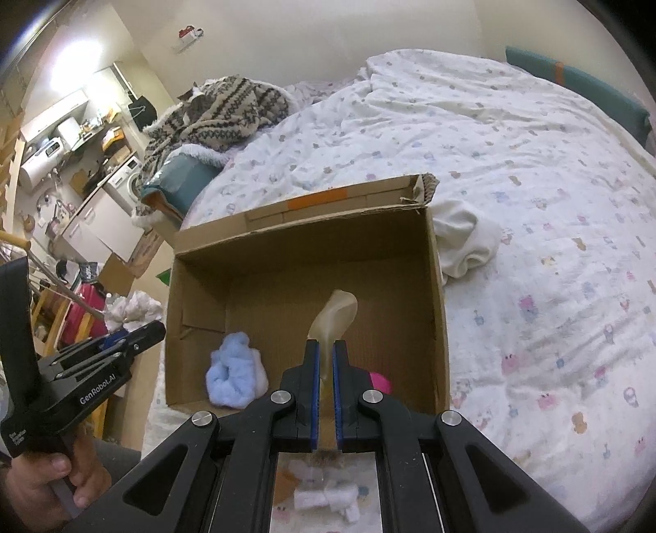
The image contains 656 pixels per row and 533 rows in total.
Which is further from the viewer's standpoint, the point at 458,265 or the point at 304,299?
the point at 304,299

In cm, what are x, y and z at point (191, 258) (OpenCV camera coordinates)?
(-16.1, -3.2, 27.0)

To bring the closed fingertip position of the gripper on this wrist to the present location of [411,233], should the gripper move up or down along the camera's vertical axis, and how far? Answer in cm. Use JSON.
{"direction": "up", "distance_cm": 8.3}

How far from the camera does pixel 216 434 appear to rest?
62 mm

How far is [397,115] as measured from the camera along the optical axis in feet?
2.03

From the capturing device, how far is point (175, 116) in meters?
0.85

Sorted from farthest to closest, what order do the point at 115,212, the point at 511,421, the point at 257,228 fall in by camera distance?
the point at 115,212 > the point at 257,228 > the point at 511,421

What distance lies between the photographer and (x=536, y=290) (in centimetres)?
22.3

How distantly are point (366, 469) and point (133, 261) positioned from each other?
2769 mm

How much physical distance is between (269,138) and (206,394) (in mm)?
773

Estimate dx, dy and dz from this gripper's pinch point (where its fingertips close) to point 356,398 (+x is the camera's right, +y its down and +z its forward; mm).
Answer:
(9, 2, -50)

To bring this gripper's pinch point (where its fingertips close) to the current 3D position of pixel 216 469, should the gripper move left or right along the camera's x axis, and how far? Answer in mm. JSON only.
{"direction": "left", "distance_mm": 32}

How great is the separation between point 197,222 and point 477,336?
1.834 ft

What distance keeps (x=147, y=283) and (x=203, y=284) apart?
6.059 ft

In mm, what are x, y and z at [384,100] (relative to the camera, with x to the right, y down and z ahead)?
(194, -616, 663)

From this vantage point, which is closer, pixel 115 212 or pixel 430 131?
pixel 430 131

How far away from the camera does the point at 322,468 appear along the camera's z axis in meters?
0.21

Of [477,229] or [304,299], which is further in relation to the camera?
[304,299]

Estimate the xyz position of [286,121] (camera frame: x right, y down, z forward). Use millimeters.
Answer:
(-142, -590, 766)

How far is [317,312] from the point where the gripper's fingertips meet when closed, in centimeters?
16.8

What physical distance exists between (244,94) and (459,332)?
1003mm

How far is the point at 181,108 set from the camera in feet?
2.75

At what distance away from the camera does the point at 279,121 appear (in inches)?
33.45

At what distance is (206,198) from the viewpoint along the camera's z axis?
0.52m

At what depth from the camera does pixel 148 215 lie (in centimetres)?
74.7

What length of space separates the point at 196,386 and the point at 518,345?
38.4 centimetres

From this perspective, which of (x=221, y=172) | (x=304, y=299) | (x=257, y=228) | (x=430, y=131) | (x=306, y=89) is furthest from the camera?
(x=306, y=89)
